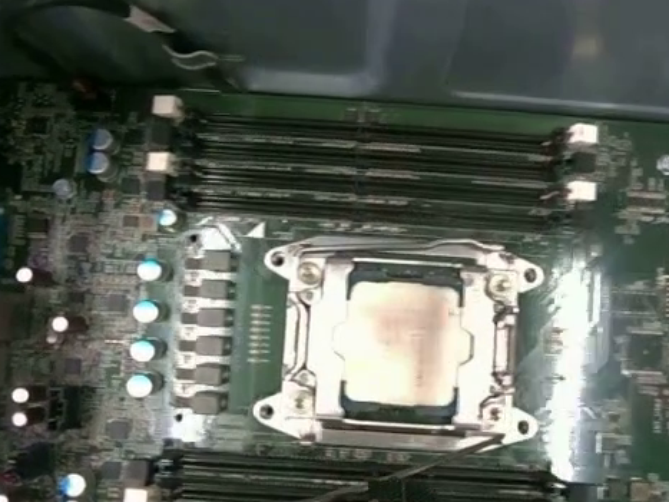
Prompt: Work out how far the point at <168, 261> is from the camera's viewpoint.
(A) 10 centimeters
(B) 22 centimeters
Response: (B) 22 centimeters

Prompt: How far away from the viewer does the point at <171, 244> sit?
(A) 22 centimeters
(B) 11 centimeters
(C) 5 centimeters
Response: (A) 22 centimeters

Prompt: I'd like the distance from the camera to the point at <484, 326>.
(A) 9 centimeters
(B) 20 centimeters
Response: (B) 20 centimeters

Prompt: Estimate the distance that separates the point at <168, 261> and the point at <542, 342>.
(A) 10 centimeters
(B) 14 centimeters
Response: (B) 14 centimeters

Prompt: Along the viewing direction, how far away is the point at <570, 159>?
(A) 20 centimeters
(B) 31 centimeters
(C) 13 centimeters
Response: (A) 20 centimeters

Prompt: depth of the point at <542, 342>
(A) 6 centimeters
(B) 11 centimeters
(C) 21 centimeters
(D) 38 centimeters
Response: (C) 21 centimeters

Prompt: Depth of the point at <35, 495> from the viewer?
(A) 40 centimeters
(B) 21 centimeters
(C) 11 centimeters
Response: (B) 21 centimeters

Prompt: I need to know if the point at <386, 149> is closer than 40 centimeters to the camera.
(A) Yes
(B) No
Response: (A) Yes

